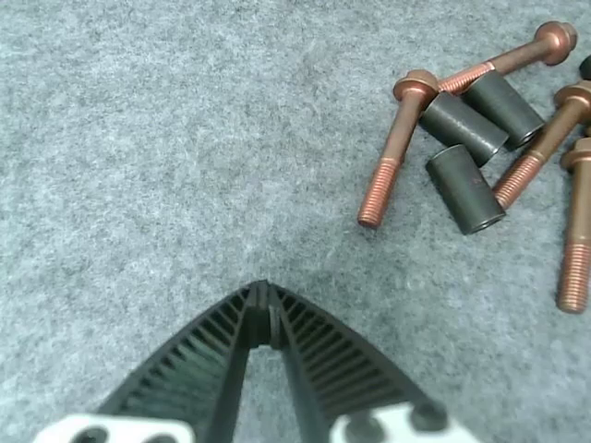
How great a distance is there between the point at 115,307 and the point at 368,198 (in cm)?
10.7

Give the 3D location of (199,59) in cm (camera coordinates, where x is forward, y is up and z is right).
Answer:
(20.0, 7.8, -4.5)

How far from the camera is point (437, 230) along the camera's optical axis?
0.175m

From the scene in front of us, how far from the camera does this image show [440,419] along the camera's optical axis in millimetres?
75

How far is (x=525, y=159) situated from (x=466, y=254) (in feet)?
0.163

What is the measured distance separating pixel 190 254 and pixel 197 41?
0.355 feet

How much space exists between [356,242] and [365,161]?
0.125 feet

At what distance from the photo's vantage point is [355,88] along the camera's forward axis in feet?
0.653

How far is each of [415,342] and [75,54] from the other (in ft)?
0.652

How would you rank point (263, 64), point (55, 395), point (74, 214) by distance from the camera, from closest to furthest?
point (55, 395)
point (74, 214)
point (263, 64)

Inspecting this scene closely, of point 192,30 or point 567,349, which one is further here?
point 192,30

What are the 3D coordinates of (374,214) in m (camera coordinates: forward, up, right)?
(0.168, 0.003, 0.032)

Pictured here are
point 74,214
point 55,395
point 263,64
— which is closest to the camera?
point 55,395

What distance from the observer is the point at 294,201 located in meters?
0.177

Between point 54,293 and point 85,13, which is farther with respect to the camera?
point 85,13

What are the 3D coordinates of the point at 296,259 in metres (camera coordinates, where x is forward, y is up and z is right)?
(0.168, -0.015, 0.001)

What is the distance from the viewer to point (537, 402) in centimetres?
15.4

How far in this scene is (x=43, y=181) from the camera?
0.572 feet

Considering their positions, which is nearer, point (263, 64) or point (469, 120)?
point (469, 120)

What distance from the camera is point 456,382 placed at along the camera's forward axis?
0.509 feet

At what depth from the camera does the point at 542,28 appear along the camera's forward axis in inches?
7.95

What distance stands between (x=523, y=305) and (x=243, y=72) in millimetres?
159

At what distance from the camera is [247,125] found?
18.8cm
